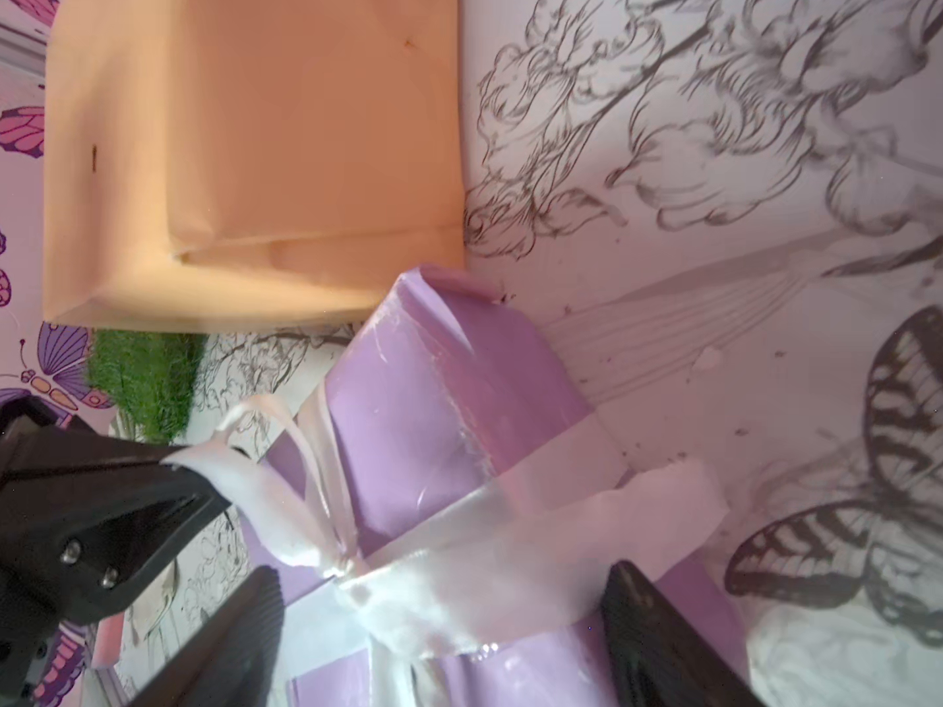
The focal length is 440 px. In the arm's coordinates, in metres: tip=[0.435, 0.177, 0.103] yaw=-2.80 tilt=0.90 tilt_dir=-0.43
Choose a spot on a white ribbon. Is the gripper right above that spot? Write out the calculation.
White ribbon: pixel (461, 609)
Going straight down, the gripper lands at: (463, 582)
Error right in the picture ≈ -0.001 m
Error up in the picture ≈ -0.005 m
Picture right, in the arm's axes = (cos(yaw), sin(yaw)) = (cos(-2.80), sin(-2.80)) = (-0.942, -0.335)
Picture up, in the arm's axes = (-sin(yaw), cos(yaw)) = (0.335, -0.942)
Move = error right × picture right + error up × picture up = -0.001 × (-0.942, -0.335) + (-0.005) × (0.335, -0.942) = (-0.001, 0.005) m
Goal = tip + move = (0.435, 0.177) + (-0.001, 0.005) = (0.434, 0.182) m
Length of the move = √((-0.001)² + 0.005²) = 0.005 m
Lined up (within 0.02 m)? 0.005 < 0.02, so yes
